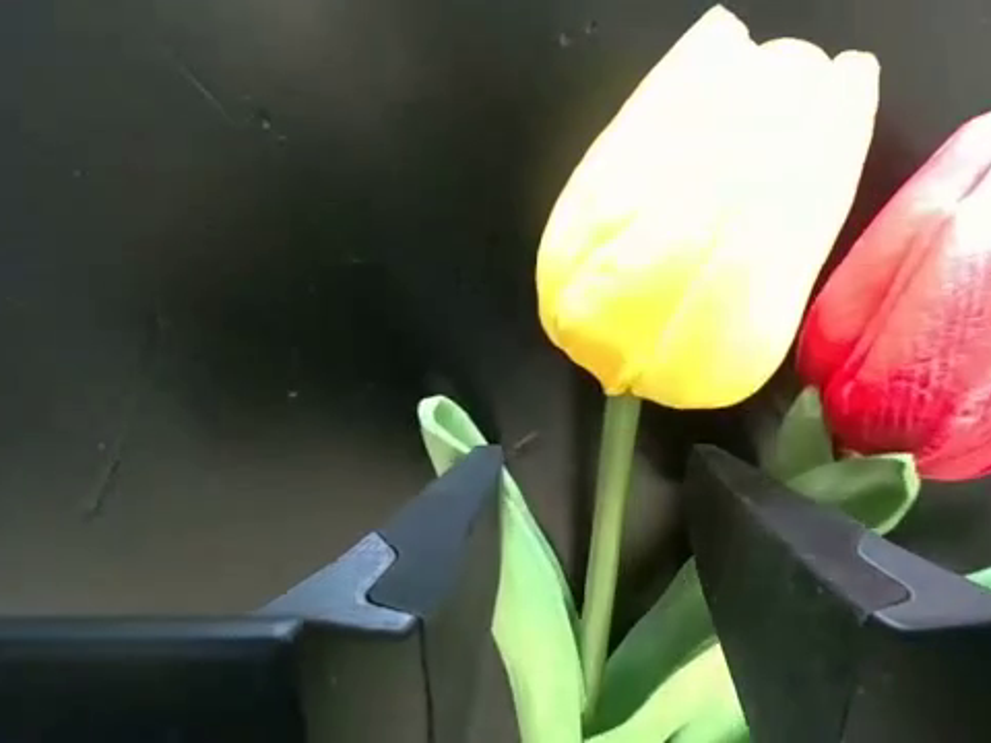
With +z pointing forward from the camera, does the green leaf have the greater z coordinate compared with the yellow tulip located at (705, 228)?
yes

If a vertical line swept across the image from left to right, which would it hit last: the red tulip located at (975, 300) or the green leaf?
the red tulip

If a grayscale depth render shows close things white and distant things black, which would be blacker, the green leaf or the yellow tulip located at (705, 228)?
the green leaf

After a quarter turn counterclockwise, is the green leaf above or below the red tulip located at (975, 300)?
below

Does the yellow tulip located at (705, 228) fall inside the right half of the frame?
yes

